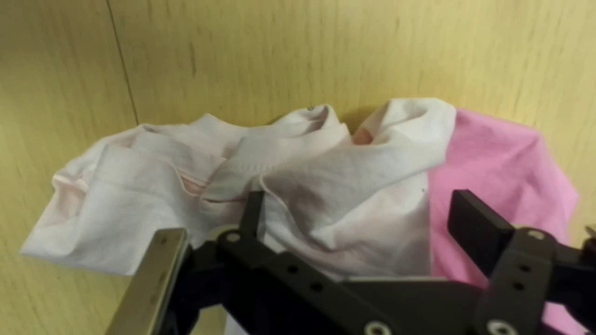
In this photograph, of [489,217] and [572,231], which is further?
[572,231]

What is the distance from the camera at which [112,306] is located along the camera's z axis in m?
0.265

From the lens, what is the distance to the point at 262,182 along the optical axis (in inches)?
6.27

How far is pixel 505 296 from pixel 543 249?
0.134 ft

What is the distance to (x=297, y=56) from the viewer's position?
7.84 inches

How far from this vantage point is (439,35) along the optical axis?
7.94 inches

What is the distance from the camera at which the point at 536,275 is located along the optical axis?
3.50 inches

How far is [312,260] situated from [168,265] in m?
0.078

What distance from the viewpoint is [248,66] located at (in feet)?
0.653

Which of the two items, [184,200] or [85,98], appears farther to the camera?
[85,98]

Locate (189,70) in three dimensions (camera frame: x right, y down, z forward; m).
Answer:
(-0.063, -0.057, 0.197)

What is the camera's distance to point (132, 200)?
0.173 meters

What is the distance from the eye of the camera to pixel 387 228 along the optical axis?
161mm

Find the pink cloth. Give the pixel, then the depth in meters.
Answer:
(497, 163), 0.205 meters

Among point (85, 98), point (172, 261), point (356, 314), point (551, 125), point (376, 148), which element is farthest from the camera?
point (551, 125)

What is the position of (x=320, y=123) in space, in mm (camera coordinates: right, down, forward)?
(12, -25, 192)

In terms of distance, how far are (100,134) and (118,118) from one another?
0.015m

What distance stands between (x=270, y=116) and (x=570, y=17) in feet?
0.619
